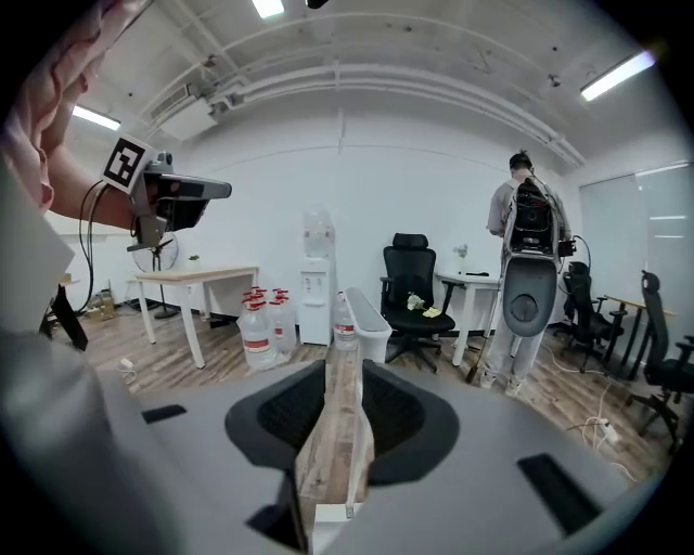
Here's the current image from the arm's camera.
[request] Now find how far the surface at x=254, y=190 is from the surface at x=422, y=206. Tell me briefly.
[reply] roughly 1.92 metres
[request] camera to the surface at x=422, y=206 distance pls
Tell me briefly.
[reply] Depth: 1.55 metres.
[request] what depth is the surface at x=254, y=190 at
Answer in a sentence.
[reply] The depth is 1.66 metres.
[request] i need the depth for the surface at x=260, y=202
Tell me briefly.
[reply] About 1.67 metres.
